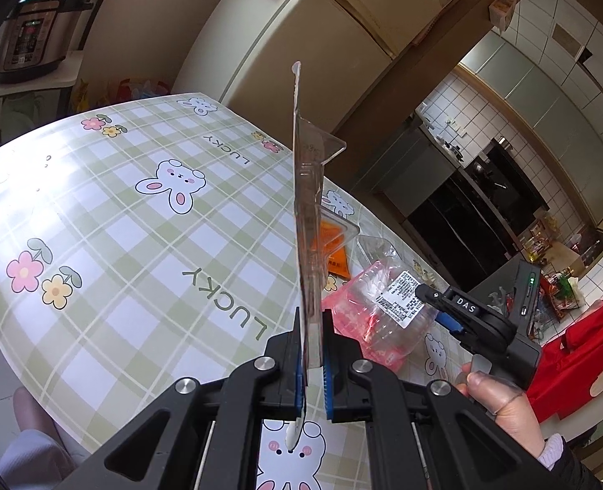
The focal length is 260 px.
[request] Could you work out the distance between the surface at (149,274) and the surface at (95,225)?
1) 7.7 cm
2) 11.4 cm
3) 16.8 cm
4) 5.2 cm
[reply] 1)
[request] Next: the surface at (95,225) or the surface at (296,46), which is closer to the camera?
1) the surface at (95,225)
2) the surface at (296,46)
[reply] 1)
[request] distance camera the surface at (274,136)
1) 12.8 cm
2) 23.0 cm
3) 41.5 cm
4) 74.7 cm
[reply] 4)
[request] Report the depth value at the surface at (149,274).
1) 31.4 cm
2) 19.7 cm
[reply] 2)
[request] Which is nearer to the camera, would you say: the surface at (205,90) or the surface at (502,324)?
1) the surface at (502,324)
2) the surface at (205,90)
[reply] 1)
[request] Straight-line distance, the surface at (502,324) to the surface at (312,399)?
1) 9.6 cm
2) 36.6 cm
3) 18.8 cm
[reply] 3)
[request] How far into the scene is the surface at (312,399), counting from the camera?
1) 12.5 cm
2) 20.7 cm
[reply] 2)
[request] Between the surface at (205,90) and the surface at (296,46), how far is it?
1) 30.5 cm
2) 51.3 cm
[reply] 1)
